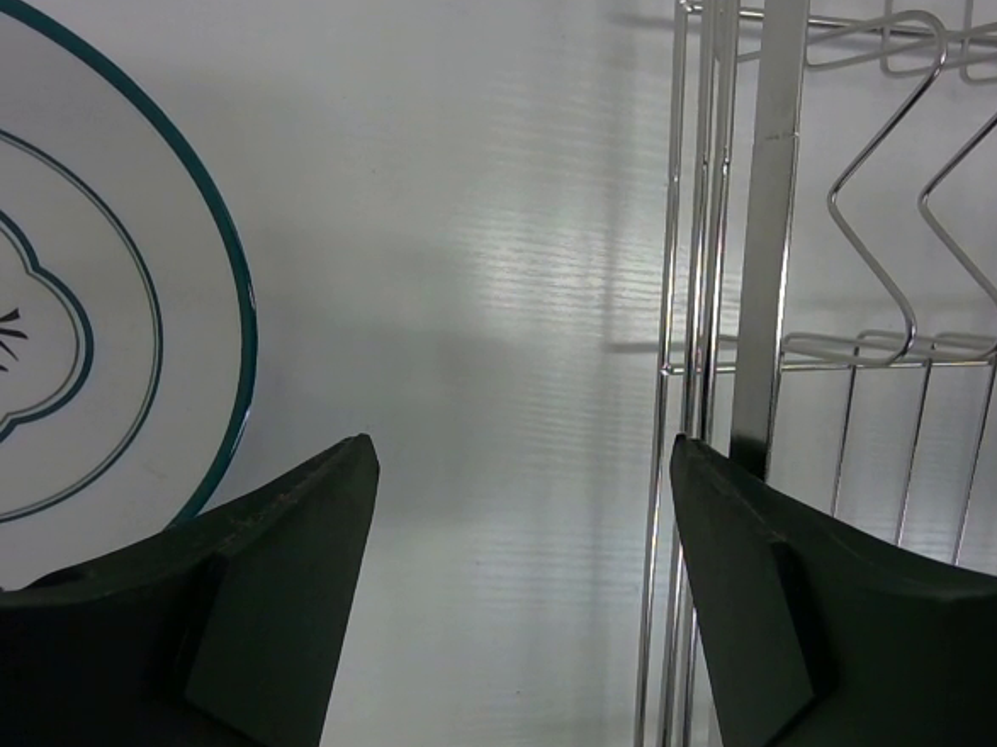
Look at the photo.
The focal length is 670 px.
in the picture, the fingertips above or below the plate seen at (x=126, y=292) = below
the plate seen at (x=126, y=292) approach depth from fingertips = 62 millimeters
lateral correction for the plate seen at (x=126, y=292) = 118 millimeters to the left
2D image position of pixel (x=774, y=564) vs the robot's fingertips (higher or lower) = lower
